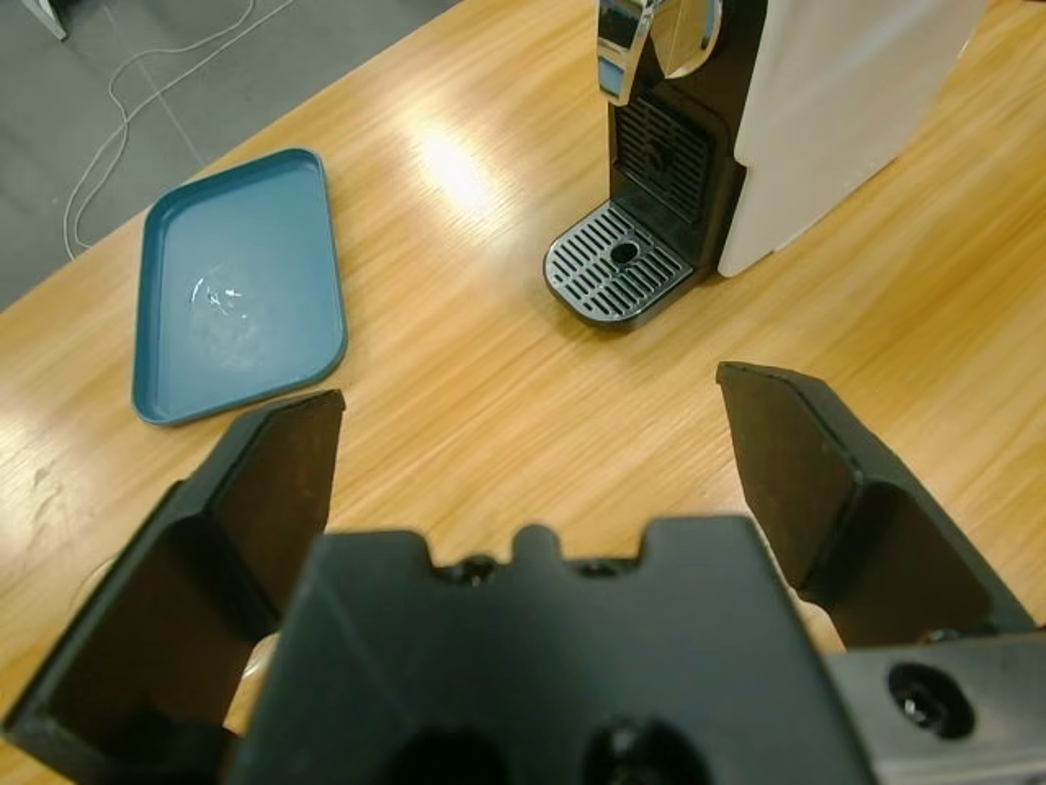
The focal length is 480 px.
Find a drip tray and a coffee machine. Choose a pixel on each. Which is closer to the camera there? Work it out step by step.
Drip tray: at (608, 269), depth ≈ 32.0 cm
Coffee machine: at (757, 110), depth ≈ 20.4 cm
Compare the depths: 20.4 < 32.0
Closer to the camera: coffee machine
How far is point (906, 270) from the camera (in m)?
0.315
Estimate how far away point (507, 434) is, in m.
0.318
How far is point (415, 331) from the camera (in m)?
0.357
